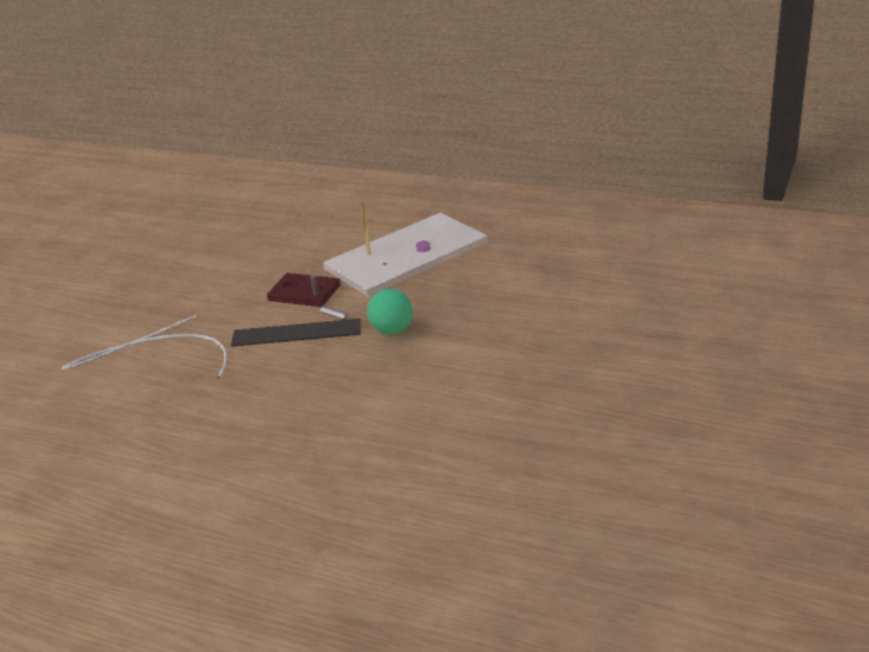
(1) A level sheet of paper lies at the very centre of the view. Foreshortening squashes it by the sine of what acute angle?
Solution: 32°
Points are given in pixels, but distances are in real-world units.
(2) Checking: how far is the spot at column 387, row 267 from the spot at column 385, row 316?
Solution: 14.6 cm
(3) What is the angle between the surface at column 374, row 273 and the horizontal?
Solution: 0°
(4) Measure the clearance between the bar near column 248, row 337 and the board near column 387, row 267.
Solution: 5.0 cm
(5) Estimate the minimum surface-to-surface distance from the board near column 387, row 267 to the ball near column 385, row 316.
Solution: 5.8 cm
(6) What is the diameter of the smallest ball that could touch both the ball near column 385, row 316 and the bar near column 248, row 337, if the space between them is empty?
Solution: 1.6 cm
